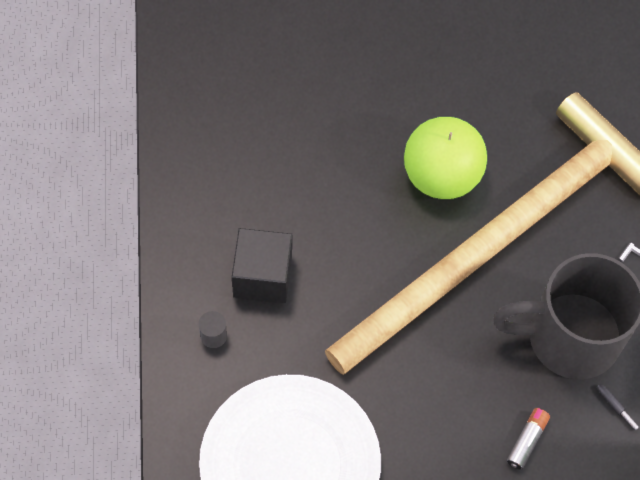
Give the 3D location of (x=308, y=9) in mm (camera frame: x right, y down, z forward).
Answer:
(-11, -214, 1268)

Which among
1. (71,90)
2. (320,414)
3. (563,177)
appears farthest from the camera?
(71,90)

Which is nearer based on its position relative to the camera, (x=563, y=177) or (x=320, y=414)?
(x=320, y=414)

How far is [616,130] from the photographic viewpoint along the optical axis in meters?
1.19

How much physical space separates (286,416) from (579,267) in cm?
26.4

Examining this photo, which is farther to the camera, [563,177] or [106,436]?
[106,436]

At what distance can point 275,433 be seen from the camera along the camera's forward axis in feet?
3.57

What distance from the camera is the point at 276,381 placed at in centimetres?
109.6

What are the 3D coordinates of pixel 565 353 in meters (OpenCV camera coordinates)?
(0.194, 0.090, 1.079)

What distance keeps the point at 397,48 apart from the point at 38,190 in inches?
34.33

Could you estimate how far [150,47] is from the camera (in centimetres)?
124.6

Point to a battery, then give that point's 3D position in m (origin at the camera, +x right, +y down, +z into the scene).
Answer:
[528, 438], at (0.165, 0.157, 1.082)

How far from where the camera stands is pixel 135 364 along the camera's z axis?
6.115 ft

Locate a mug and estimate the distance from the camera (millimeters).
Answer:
(586, 310), 1141 millimeters

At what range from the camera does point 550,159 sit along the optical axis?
1206 millimetres

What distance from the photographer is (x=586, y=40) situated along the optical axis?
126.0 cm

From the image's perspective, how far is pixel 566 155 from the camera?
1208mm

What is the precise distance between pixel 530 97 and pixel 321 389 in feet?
1.12

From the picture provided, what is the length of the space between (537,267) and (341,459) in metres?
0.24
